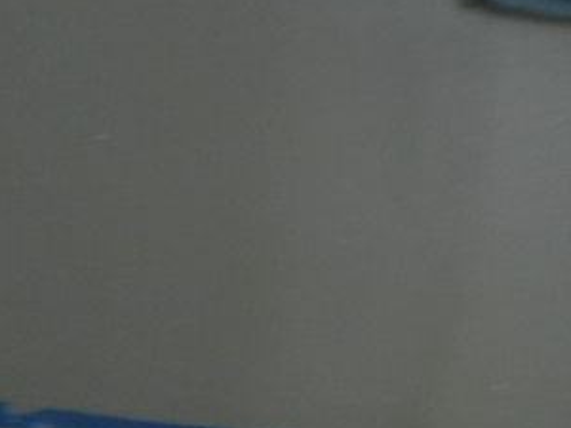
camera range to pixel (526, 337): 30.8 cm
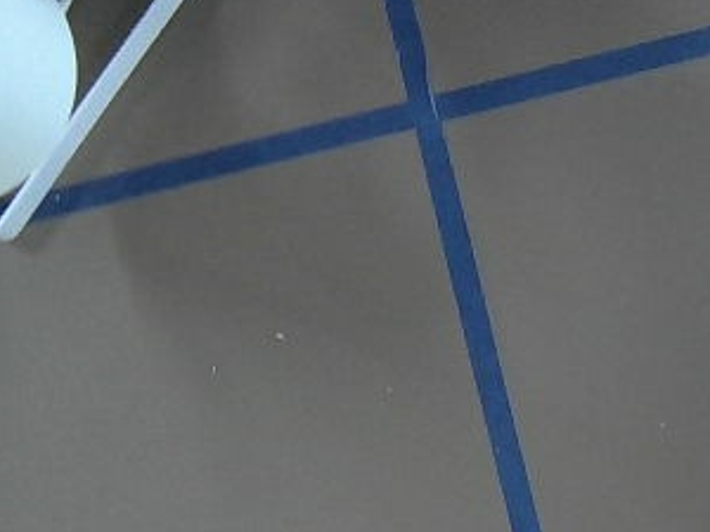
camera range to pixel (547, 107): 38.9 cm
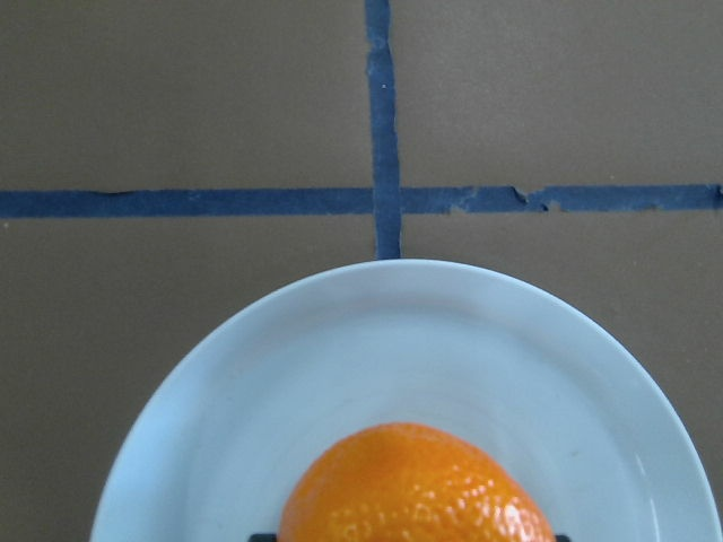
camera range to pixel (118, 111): 18.6 cm
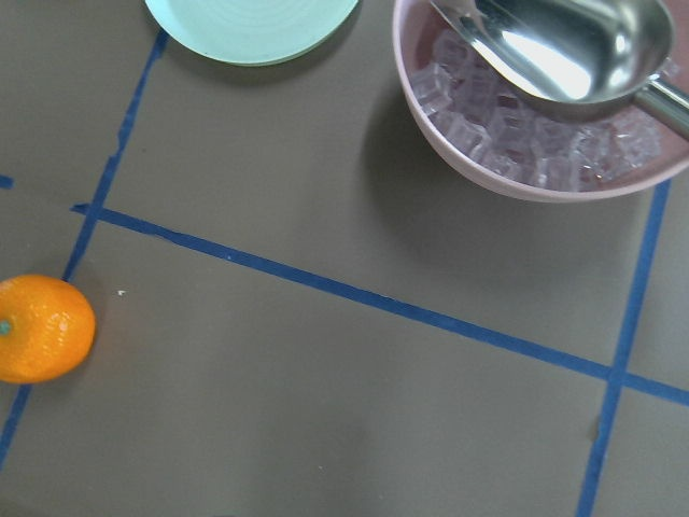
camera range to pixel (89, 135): 39.4 cm
